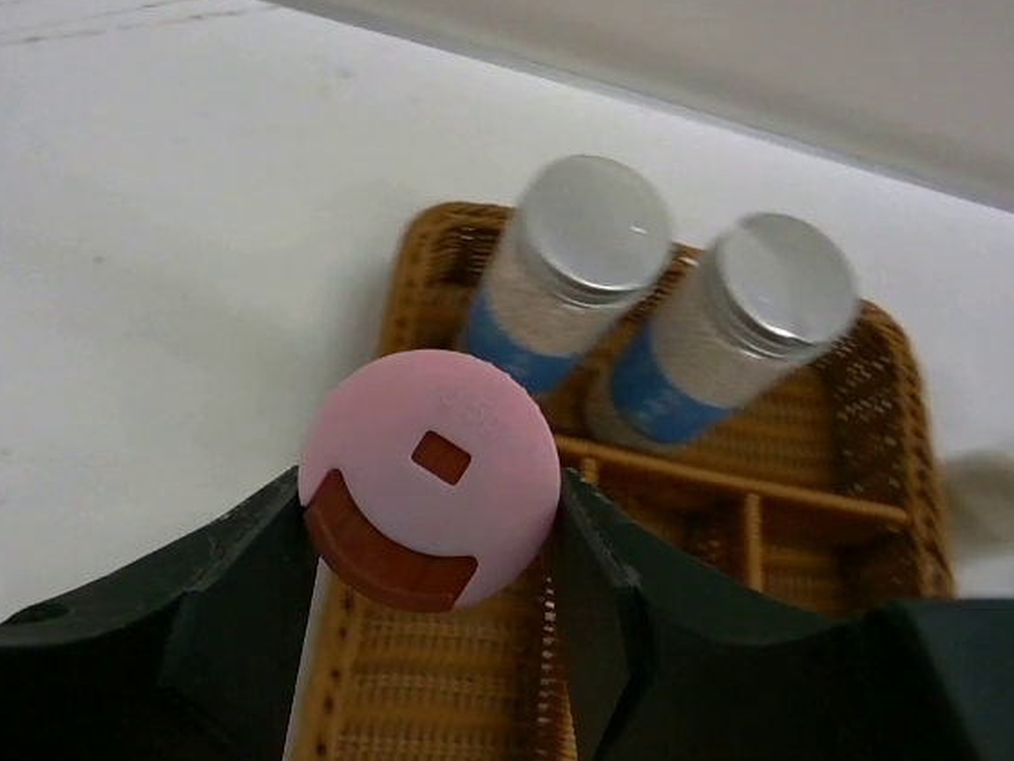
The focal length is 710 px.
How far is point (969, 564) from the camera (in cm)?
41.7
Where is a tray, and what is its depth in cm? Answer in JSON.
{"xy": [435, 722], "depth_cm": 31.6}
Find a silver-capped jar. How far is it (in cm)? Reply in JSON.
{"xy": [583, 249], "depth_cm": 25.1}
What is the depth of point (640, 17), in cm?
48.4
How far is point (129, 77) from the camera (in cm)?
43.0
